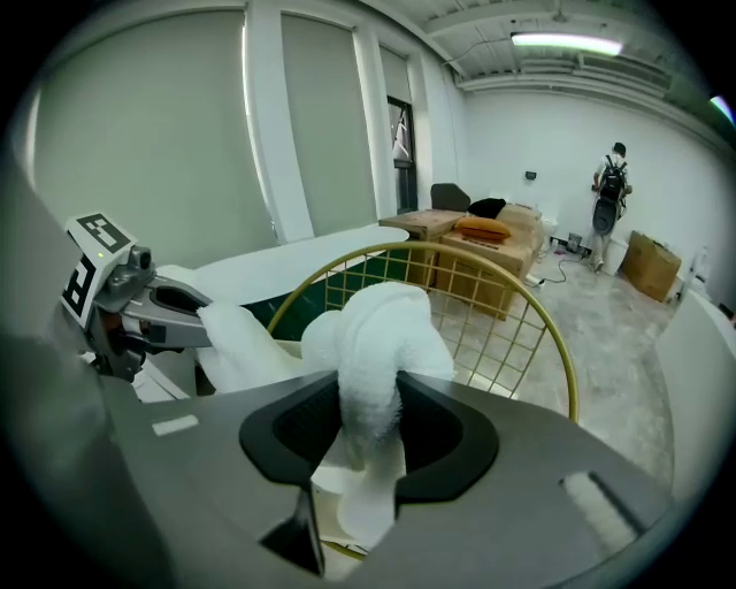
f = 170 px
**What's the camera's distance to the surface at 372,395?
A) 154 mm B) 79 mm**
B)

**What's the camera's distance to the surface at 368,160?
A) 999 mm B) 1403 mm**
B)

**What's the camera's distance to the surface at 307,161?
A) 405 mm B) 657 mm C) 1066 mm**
C)

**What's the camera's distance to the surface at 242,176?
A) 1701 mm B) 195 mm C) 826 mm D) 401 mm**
C)

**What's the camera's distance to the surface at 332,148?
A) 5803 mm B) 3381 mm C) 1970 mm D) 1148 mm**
D)

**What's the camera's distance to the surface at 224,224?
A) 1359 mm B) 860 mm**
B)

